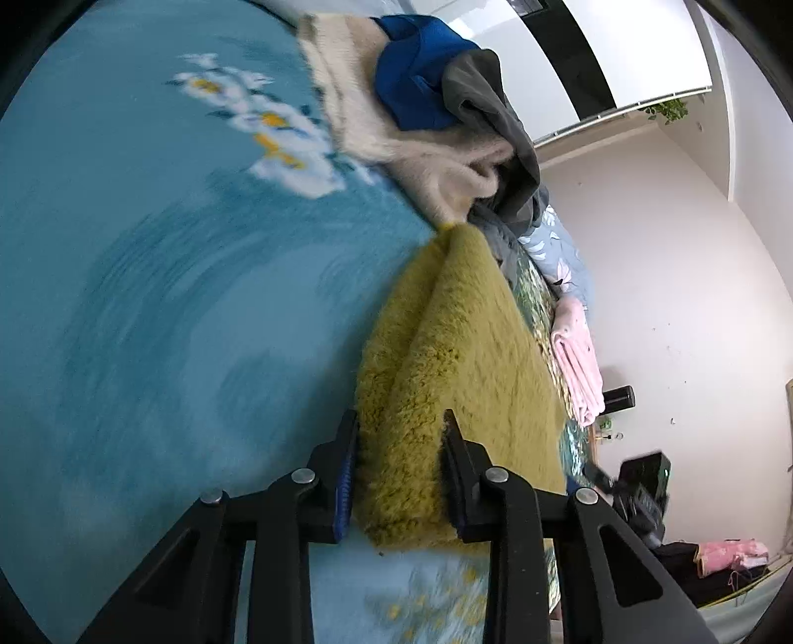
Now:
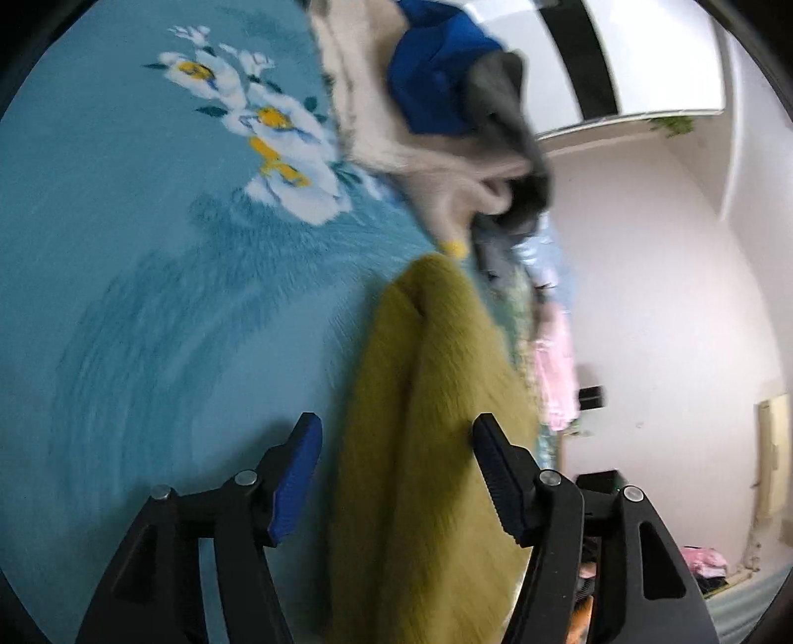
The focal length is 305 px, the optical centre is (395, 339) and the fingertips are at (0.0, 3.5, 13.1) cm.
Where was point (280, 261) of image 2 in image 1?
[280, 220]
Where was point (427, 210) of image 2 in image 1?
[419, 193]
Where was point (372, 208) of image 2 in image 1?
[366, 191]
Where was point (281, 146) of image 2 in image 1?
[281, 140]
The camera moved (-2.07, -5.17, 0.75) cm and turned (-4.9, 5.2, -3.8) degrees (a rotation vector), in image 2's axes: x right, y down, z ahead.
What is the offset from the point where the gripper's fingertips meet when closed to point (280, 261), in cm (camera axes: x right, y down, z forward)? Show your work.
Same point in image 1: (280, 220)
Lens distortion: too large to triangulate
Depth by eye ≈ 14.7 cm
Right of the camera ≈ -6.0 cm
Down from the camera ≈ -4.1 cm
Offset = (right, down, depth) - fingertips = (-6.0, -4.1, 14.7) - (0.0, 3.5, 13.1) = (-6.0, -7.6, 1.6) cm
Between the fingers? no
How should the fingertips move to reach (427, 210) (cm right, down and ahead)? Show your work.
Same point in image 1: (419, 193)
Lens distortion: too large to triangulate
Depth by eye ≈ 29.2 cm
Right of the camera ≈ 3.3 cm
Down from the camera ≈ -13.3 cm
Offset = (right, down, depth) - fingertips = (3.3, -13.3, 29.2) - (0.0, 3.5, 13.1) = (3.3, -16.8, 16.1) cm
Between the fingers? no
